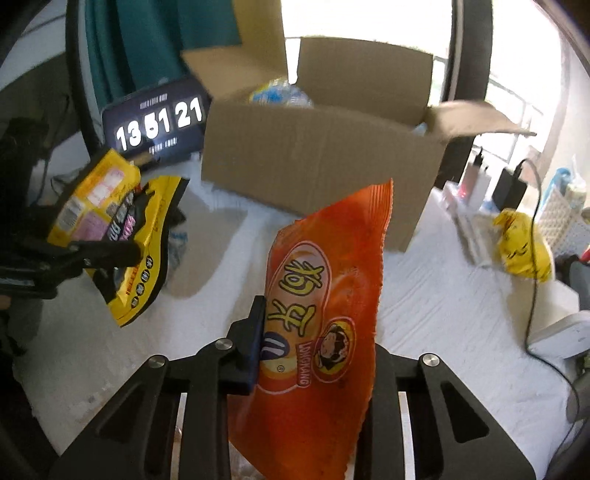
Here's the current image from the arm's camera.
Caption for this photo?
Robot gripper holding a snack packet
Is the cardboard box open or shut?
Open
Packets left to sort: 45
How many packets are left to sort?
There are 45 packets left to sort.
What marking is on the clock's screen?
It shows large white digits on a dark background.
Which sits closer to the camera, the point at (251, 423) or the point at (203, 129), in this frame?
the point at (251, 423)
